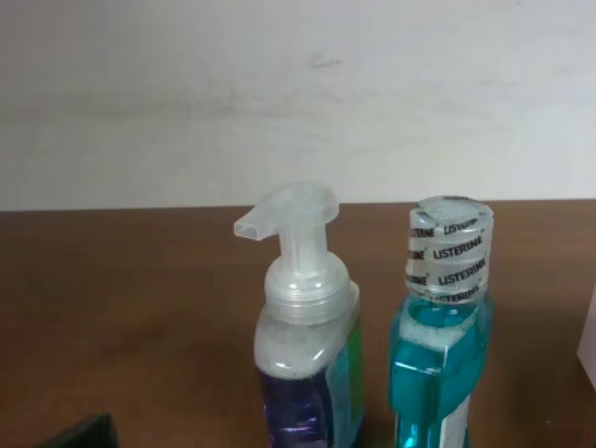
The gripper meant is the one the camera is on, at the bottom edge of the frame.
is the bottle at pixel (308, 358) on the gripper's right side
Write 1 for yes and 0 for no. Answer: 0
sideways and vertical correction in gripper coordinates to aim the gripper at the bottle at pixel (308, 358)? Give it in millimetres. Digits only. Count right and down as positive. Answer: (-23, 64)
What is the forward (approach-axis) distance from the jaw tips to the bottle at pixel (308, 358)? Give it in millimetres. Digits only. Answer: 110
